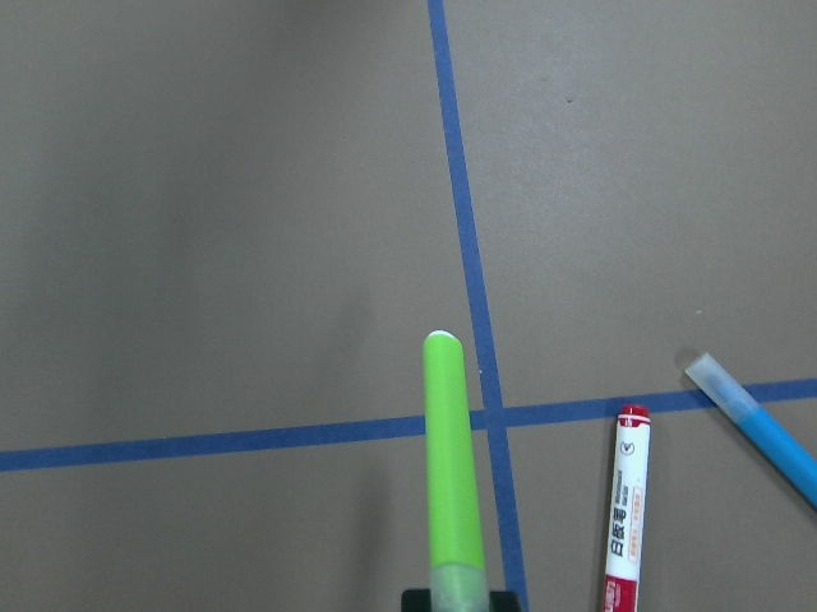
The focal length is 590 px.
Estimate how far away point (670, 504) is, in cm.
28.4
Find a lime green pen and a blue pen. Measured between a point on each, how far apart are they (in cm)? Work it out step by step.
Lime green pen: at (455, 528), depth ≈ 14.4 cm
Blue pen: at (793, 459), depth ≈ 27.8 cm
Gap in the image plane ≈ 17.2 cm
Depth gap = 27.8 - 14.4 = 13.4 cm
Straight-line distance = √(gap in the image plane² + depth gap²) = √(17.2² + 13.4²) = 21.8 cm
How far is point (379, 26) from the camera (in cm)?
35.9
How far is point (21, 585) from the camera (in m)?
0.263
